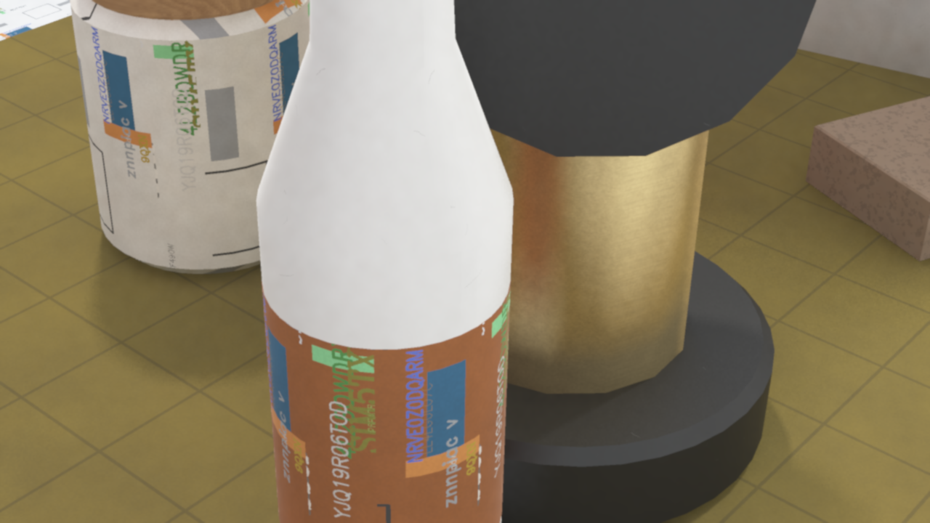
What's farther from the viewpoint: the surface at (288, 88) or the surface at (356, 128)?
The surface at (288, 88)
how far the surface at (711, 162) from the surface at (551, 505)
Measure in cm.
25 cm
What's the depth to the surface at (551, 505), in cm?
44 cm
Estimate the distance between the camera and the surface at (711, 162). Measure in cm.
64 cm
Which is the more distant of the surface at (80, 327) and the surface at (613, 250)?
The surface at (80, 327)
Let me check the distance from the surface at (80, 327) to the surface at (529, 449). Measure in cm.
19 cm
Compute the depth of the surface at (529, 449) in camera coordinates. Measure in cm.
43 cm
